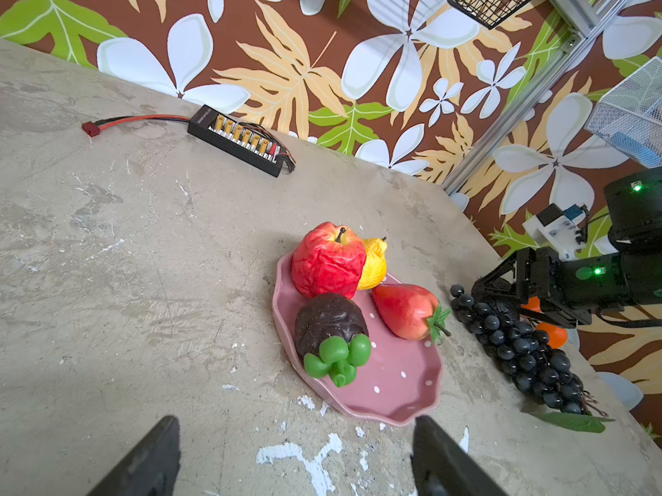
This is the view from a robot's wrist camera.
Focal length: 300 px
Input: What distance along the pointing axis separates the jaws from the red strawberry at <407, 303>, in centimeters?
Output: About 19.4 centimeters along the axis.
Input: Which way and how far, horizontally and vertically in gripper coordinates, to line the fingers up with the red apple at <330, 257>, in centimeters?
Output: Aligning the claw with the red apple at <330, 257> in the gripper's frame takes 3.0 centimeters right and 2.6 centimeters down.
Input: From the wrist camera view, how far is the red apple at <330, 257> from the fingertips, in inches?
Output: The fingertips are 7.1 inches from the red apple at <330, 257>.
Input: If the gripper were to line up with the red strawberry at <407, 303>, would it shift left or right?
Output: Right for the red strawberry at <407, 303>.
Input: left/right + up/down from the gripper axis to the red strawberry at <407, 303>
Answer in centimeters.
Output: To line the gripper up with the red strawberry at <407, 303> in its own frame, it should move 11.3 centimeters right and 8.4 centimeters down.
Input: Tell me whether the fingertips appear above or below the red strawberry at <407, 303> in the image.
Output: The fingertips appear below the red strawberry at <407, 303> in the image.
